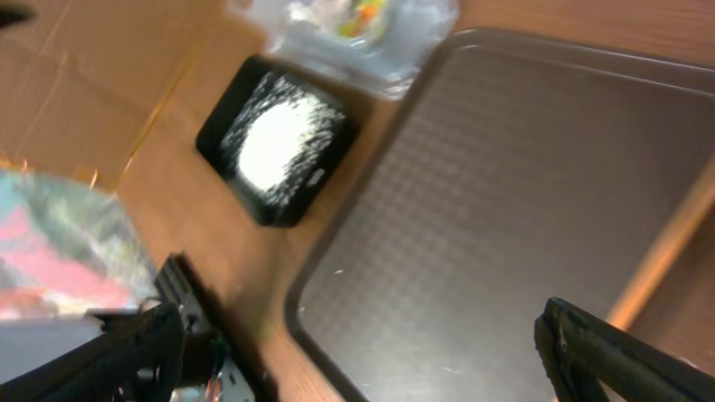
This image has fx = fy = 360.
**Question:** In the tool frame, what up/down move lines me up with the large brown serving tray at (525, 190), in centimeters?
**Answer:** Down 6.2 cm

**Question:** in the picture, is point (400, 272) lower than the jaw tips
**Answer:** No

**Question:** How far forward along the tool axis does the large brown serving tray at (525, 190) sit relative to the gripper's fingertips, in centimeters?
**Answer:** 24.0 cm

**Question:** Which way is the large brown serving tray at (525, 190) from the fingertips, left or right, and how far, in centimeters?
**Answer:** Right 15.9 cm

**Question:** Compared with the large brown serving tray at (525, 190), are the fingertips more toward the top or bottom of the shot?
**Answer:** Bottom

